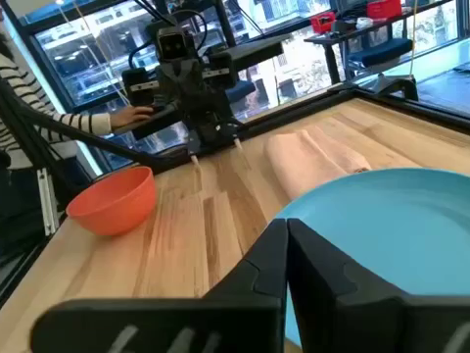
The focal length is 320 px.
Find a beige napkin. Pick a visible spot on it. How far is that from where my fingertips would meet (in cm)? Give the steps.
Where the fingertips would meet: at (288, 231), depth ≈ 10.9 cm
Beige napkin: at (312, 160), depth ≈ 53.5 cm
Ahead = object depth - fingertip depth = 53.5 - 10.9 = 42.6 cm
Right of the fingertips ≈ 8.2 cm
Down from the fingertips ≈ -4.6 cm
Straight-line distance = √(ahead² + right² + down²) = √(42.6² + 8.2² + (-4.6)²) = 43.6 cm
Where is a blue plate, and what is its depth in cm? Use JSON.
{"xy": [439, 230], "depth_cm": 31.9}
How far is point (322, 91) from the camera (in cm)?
86.4
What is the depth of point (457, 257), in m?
0.285
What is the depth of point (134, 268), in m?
0.444
